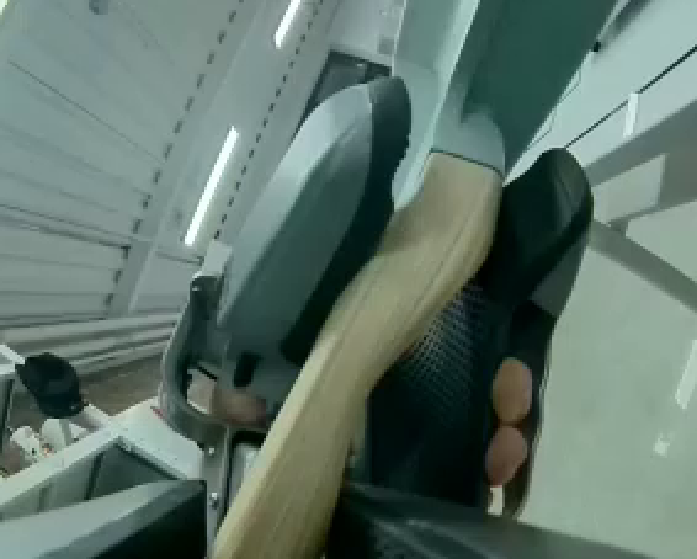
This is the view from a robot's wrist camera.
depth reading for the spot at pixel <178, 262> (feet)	11.7
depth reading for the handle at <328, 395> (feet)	0.3
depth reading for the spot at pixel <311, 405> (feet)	0.3
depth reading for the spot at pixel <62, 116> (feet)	5.4
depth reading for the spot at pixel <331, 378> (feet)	0.3
